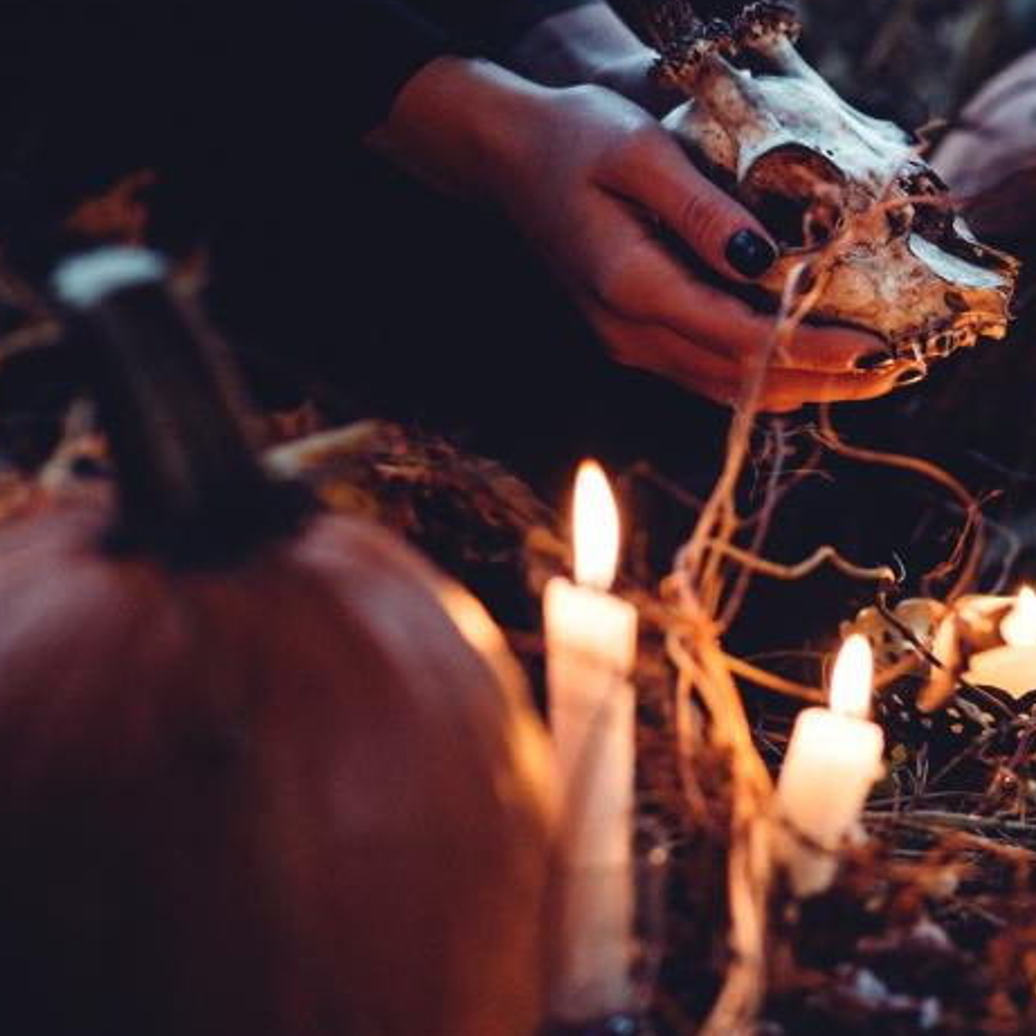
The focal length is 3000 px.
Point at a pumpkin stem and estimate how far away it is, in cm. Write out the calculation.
Pixel: (169, 412)
Edges: (95, 250), (234, 558)
Span in the image = √((234 − 95)² + (558 − 250)²) = 338 px
Actual span ≈ 8.5 cm
Distance from the camera = focal length × actual span ÷ span in the image = 3000 × 8.5 ÷ 338 = 75.4 cm
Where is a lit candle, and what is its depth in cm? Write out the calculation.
Pixel: (592, 762)
Edges: (587, 464), (596, 1019)
Span in the image = √((596 − 587)² + (1019 − 464)²) = 555 px
Actual span ≈ 15.2 cm
Distance from the camera = focal length × actual span ÷ span in the image = 3000 × 15.2 ÷ 555 = 82.2 cm
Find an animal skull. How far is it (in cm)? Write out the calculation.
Pixel: (846, 203)
Edges: (702, 61), (998, 338)
Span in the image = √((998 − 702)² + (338 − 61)²) = 405 px
Actual span ≈ 13.6 cm
Distance from the camera = focal length × actual span ÷ span in the image = 3000 × 13.6 ÷ 405 = 100.7 cm
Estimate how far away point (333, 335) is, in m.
1.091
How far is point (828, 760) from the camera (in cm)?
85.1
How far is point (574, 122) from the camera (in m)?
1.016
